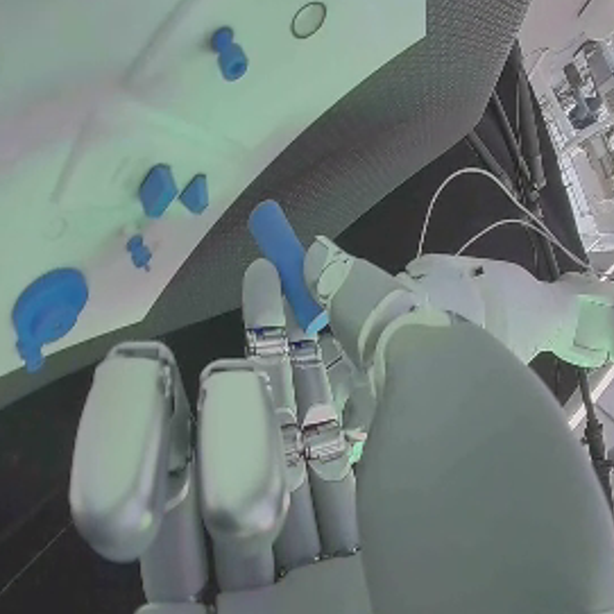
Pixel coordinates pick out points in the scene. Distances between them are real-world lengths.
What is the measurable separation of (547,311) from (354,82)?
0.319m

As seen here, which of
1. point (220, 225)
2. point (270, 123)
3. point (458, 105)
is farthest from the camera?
point (458, 105)

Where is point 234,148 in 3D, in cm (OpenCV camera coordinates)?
(-5.7, -9.5, 22.3)

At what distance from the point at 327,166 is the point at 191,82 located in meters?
0.233

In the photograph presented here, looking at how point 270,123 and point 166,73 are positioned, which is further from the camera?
point 270,123

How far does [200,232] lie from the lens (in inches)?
11.84

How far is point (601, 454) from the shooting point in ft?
1.324

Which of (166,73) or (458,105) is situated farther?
(458,105)

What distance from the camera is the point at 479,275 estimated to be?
27.8 cm

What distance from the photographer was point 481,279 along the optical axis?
277 millimetres

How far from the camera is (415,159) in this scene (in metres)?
0.533

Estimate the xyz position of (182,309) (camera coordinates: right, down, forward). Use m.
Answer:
(-0.188, -0.002, 0.452)

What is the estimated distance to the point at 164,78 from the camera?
5.32 inches

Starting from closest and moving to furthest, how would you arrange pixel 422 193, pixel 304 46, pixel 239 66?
pixel 239 66 < pixel 304 46 < pixel 422 193

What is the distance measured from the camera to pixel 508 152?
607mm

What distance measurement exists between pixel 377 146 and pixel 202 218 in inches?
9.49

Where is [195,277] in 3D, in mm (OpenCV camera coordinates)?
(-142, -32, 389)

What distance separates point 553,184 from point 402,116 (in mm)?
1223

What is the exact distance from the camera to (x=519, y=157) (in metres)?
0.567

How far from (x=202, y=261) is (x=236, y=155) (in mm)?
156

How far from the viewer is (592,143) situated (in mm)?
2298

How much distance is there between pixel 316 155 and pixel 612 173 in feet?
12.832

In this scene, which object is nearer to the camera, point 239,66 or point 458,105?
point 239,66
